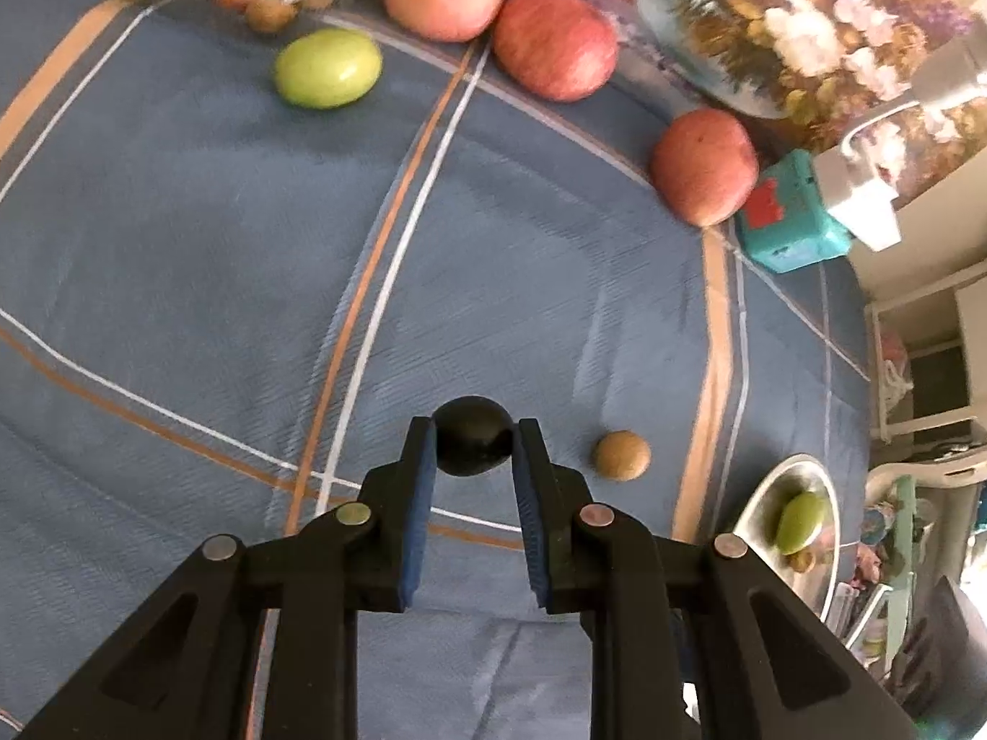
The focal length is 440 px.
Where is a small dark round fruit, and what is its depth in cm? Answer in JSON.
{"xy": [472, 435], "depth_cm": 11.8}
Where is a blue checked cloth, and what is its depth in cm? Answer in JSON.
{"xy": [137, 239], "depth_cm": 14.2}
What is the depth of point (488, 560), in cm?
16.9
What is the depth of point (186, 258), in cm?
15.0
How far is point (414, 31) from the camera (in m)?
0.221
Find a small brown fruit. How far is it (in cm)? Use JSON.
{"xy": [622, 455], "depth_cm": 18.9}
